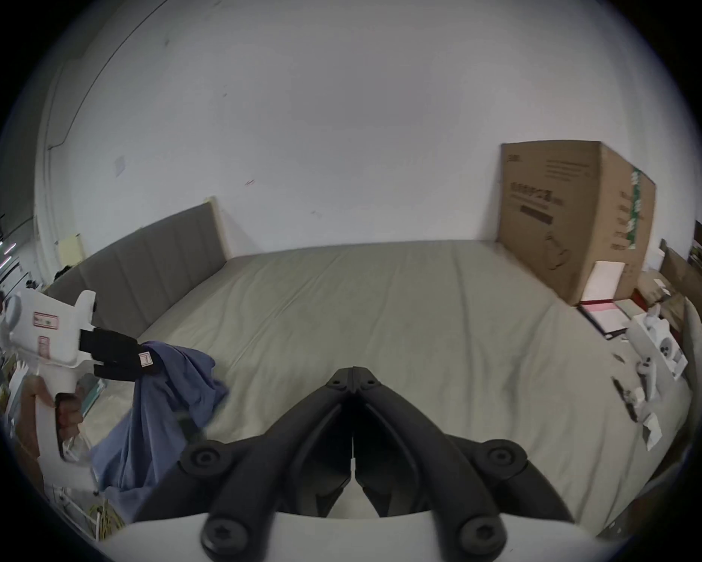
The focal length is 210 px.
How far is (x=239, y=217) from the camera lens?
41.33 inches

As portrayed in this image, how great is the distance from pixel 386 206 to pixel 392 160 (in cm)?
22.0

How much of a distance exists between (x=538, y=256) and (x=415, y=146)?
2.268ft

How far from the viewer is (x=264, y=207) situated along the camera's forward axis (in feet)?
3.325

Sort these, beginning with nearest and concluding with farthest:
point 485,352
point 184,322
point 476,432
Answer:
point 476,432 → point 485,352 → point 184,322

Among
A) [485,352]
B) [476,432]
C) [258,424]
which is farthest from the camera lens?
[485,352]

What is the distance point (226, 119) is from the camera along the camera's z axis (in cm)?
78.4

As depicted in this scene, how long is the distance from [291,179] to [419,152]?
2.022 feet

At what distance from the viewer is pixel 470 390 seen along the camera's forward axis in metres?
0.304

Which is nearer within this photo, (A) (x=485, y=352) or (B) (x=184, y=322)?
(A) (x=485, y=352)

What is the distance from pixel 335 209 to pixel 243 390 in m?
0.857

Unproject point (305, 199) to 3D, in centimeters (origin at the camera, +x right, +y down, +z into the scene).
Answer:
(-22.2, -39.8, 98.0)

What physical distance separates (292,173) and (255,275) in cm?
51.6

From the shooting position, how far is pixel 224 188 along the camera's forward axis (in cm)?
97.4

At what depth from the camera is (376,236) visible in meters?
1.031

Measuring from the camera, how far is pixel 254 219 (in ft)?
3.445

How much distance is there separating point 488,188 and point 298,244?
1.021 metres

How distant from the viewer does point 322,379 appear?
0.375m

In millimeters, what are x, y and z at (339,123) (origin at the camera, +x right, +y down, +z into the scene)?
(-51, -707, 788)

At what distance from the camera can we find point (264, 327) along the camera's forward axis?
0.532 meters

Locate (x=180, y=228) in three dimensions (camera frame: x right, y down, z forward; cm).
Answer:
(-78.5, -24.4, 76.3)

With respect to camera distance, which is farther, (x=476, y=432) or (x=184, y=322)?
(x=184, y=322)

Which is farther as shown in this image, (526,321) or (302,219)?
(302,219)
